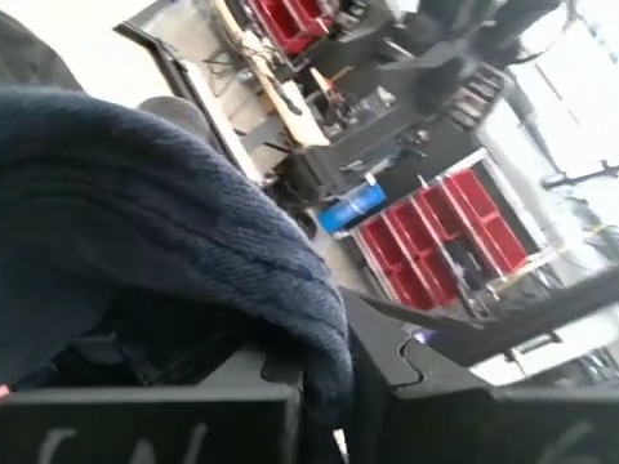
<question>Estimate how far from the lens the point at (103, 308) is.</question>
<answer>4.6 in</answer>
<question>Work out how far the point at (276, 307) is from the camera's viewpoint.</question>
<answer>3.2 in</answer>
<question>Give me the range from the camera to the point at (485, 329).</question>
<answer>24.8 in</answer>
<question>What is the direct line distance between the point at (103, 308) and the point at (125, 89)?</question>
<answer>23.1 in</answer>
<question>in the picture how much farther away the point at (399, 172) is than the point at (17, 217)</question>
<answer>176.4 in</answer>
